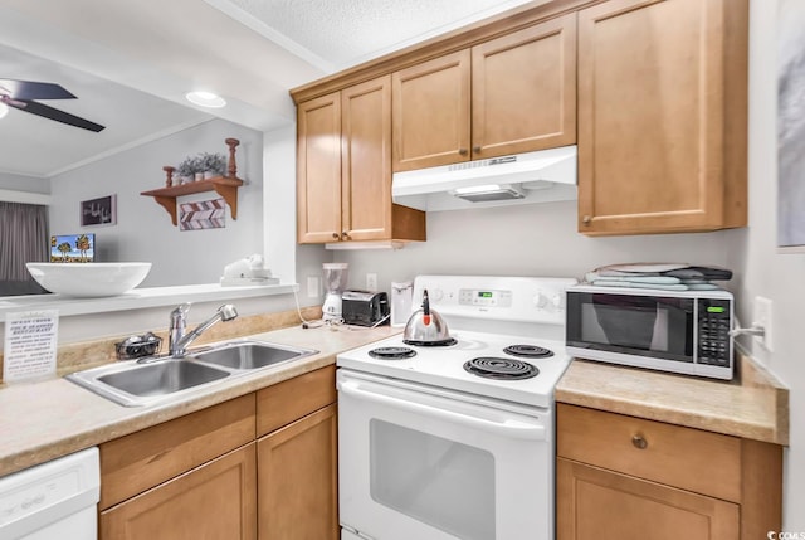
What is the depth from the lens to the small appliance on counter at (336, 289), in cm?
229.5
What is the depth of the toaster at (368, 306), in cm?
213.3
